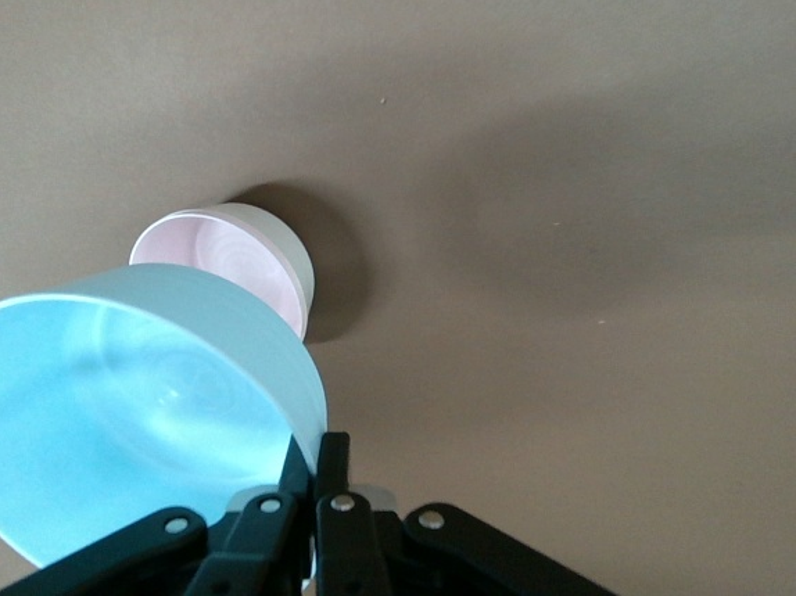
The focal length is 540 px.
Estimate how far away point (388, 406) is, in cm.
39.2
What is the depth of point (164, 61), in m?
0.326
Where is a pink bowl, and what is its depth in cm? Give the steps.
Pixel: (235, 257)
Edges: (160, 220), (313, 288)
Apparent size = √((313 - 160)² + (288 - 220)²) = 167 px
True size ≈ 9.9 cm
Distance from the camera = focal length × true size / apparent size = 540 × 9.9 / 167 = 32.0 cm
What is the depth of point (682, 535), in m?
0.364
